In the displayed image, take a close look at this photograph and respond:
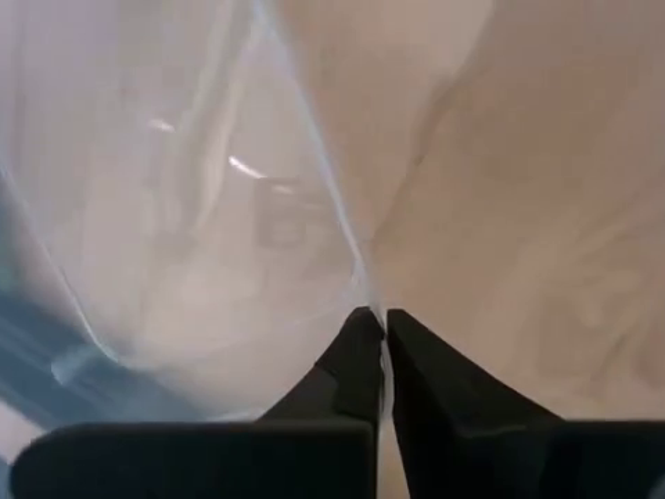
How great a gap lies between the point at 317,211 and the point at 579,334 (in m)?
0.115

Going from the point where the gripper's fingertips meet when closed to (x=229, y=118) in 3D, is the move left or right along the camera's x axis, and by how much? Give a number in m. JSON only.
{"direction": "left", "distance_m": 0.056}

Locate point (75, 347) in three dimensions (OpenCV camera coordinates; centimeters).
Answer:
(-15.4, 5.9, 27.0)

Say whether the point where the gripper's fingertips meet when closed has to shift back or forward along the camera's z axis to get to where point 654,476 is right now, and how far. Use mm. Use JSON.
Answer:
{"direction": "back", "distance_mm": 74}

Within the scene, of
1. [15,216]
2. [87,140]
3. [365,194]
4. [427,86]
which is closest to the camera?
[427,86]

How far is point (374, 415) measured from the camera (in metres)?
0.060

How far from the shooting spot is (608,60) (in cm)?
13.7

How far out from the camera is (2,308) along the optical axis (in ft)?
0.891

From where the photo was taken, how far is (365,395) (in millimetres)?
64

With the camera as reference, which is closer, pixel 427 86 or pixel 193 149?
pixel 427 86

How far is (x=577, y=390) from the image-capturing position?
18.0 centimetres

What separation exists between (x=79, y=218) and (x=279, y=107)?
13.3 cm

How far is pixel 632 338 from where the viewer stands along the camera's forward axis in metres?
0.165

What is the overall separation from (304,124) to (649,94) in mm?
117

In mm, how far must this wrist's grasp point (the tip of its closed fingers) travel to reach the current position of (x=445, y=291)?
82

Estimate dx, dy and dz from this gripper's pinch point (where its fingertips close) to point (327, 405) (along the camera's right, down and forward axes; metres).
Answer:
(-0.013, 0.001, -0.048)

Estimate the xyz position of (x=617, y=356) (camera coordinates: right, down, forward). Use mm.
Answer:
(110, 42, 170)

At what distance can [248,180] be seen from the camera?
19.6cm

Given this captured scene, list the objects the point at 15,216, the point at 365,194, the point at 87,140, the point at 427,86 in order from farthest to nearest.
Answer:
1. the point at 15,216
2. the point at 87,140
3. the point at 365,194
4. the point at 427,86

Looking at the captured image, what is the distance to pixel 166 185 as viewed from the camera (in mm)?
212

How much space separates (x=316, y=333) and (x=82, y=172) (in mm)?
142

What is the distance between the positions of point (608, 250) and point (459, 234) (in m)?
0.052

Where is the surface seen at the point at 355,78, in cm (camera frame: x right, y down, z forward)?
(0.8, -6.3, 16.5)

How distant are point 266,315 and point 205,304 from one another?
0.035 meters

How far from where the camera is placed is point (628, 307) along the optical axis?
0.162 meters

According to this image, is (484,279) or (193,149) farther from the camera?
(193,149)

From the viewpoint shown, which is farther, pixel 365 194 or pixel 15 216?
pixel 15 216
